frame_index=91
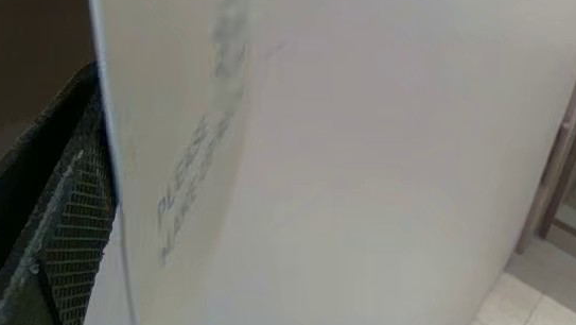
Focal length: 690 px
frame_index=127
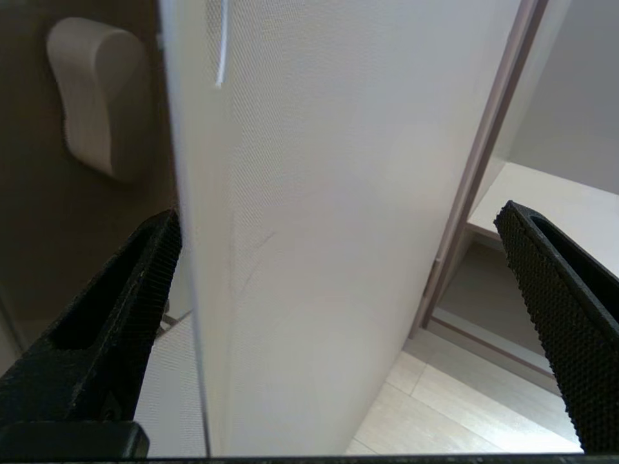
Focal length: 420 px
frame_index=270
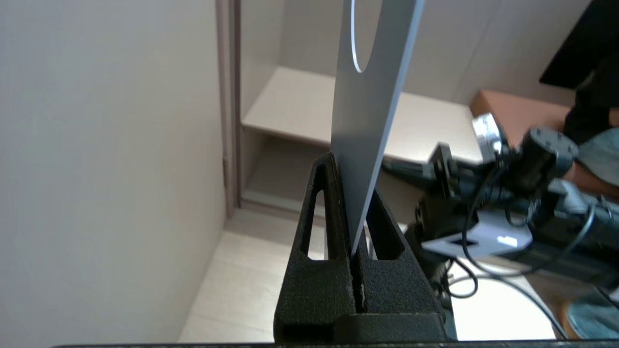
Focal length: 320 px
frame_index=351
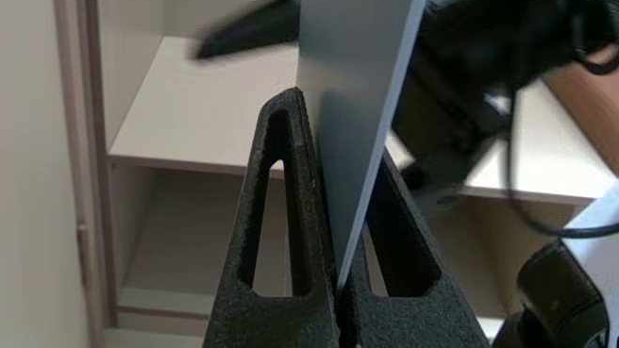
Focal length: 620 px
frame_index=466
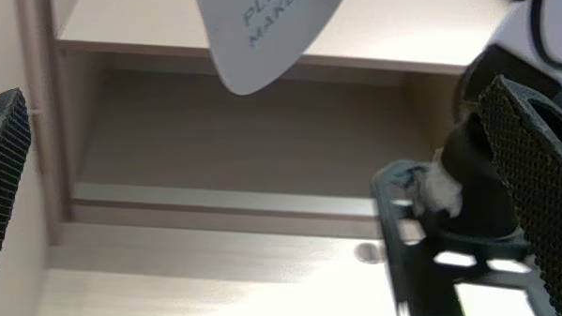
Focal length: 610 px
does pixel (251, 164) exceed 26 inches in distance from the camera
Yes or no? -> yes
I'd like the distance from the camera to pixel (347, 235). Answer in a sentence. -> That's 54.3 inches.
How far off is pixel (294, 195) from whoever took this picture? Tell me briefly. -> 53.8 inches from the camera.
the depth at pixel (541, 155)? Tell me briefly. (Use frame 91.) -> 41.3 inches.
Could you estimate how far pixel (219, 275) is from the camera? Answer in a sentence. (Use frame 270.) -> Pixel (219, 275) sits about 42.2 inches away.
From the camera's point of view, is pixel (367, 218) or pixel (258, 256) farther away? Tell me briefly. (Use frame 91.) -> Looks like pixel (367, 218).
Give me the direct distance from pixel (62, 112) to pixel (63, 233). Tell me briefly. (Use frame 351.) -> About 7.1 inches.
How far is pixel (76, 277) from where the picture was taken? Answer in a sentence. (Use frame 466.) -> Pixel (76, 277) sits about 43.3 inches away.
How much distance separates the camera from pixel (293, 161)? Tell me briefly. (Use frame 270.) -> 59.1 inches or so.
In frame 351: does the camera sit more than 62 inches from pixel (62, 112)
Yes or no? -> no
